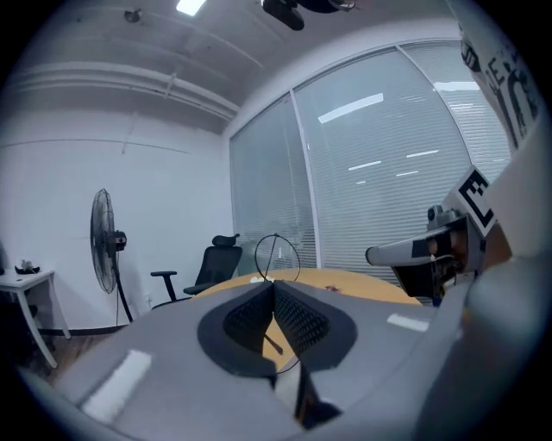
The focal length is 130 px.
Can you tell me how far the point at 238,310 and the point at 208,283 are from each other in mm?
906

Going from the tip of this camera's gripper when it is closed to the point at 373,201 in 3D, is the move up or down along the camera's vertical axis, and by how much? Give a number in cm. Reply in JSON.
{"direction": "up", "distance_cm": 15.3}

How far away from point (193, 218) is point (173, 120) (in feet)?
4.832

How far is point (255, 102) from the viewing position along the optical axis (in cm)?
135.8

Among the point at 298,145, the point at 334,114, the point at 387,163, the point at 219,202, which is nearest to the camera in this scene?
the point at 387,163

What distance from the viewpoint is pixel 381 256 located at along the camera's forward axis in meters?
0.123

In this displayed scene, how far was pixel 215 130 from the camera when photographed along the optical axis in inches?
71.73

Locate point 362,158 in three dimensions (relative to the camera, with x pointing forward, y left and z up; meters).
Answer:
(0.702, -0.590, 0.393)

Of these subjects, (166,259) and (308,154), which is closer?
(308,154)

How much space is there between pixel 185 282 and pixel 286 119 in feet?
6.904

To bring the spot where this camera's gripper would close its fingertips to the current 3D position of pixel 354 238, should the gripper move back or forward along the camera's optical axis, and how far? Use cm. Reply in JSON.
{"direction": "forward", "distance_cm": 65.0}

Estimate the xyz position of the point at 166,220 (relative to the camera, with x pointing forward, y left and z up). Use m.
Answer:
(1.242, 1.210, -0.033)

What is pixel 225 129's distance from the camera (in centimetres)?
182.8

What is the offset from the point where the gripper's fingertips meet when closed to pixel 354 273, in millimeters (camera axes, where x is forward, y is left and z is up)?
(583, -506, -292)

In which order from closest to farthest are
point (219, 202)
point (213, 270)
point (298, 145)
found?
point (298, 145) < point (213, 270) < point (219, 202)

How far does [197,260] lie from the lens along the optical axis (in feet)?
4.729

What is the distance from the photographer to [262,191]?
131.5 centimetres

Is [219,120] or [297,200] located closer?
[297,200]

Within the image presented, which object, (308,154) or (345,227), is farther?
(308,154)

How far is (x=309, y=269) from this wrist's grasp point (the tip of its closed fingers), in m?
0.889

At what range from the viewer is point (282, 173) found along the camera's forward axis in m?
1.143

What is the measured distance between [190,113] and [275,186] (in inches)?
74.96

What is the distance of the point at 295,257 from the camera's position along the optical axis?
1.070 m

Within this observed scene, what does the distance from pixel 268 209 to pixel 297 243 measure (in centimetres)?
43.9

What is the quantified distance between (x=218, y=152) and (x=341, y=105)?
1.766 meters

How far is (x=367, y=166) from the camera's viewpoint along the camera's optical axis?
0.687m

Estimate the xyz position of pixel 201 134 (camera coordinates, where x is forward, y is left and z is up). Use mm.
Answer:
(1641, 1081, 1278)
